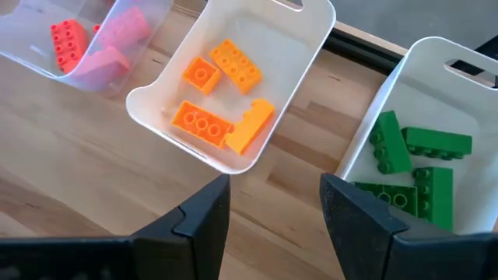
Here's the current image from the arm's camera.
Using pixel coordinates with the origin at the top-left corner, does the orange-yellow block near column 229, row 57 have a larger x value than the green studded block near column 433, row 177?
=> no
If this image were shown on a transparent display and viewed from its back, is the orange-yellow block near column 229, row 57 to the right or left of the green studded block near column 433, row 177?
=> right
